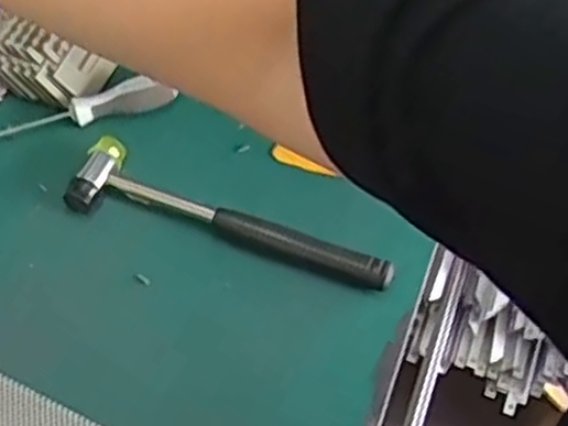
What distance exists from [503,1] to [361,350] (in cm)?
35.5

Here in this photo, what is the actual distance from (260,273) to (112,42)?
272 millimetres

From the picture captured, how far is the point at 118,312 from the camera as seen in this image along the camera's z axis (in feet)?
1.966

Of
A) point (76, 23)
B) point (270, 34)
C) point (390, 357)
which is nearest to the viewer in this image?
point (270, 34)

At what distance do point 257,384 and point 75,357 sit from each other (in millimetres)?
139

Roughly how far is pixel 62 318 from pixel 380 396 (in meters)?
0.239

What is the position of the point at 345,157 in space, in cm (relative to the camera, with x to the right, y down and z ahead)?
(2.3, -2.1, 32.3)

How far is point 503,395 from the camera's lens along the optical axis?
0.806 meters

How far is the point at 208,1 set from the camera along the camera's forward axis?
12.72 inches

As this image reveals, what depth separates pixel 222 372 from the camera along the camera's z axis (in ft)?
2.011

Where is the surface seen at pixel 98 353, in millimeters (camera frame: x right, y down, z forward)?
(-140, 106, 611)

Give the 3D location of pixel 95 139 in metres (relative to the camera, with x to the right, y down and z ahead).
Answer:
(-0.151, -0.059, 0.648)

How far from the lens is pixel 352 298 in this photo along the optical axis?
0.591m

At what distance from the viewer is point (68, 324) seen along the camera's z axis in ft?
1.985

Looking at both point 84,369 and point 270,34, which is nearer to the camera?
point 270,34

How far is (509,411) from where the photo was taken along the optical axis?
817mm

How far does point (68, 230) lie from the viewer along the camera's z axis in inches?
23.74

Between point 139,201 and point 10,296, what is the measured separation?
0.119 m

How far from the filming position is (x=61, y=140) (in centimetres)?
64.7

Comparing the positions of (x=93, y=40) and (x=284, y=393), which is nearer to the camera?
(x=93, y=40)

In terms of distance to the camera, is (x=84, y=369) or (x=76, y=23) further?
(x=84, y=369)

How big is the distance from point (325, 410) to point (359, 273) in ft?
0.357

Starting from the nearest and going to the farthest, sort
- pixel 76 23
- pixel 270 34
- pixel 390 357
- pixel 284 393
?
pixel 270 34 < pixel 76 23 < pixel 390 357 < pixel 284 393
